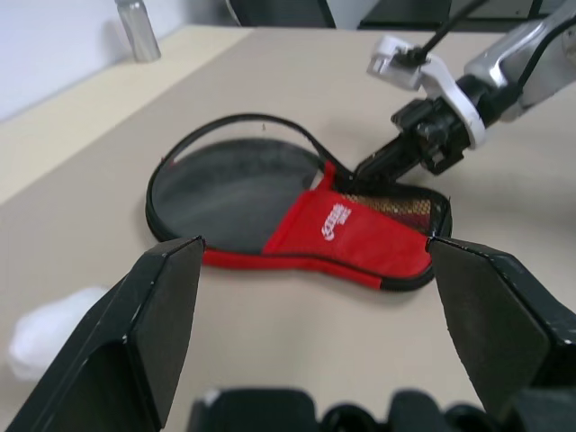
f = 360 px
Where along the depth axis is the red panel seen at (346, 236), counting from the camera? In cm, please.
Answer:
27.7 cm
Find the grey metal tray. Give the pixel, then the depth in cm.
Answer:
I can't see the grey metal tray here.
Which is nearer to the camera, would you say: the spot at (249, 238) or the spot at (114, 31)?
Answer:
The spot at (249, 238)
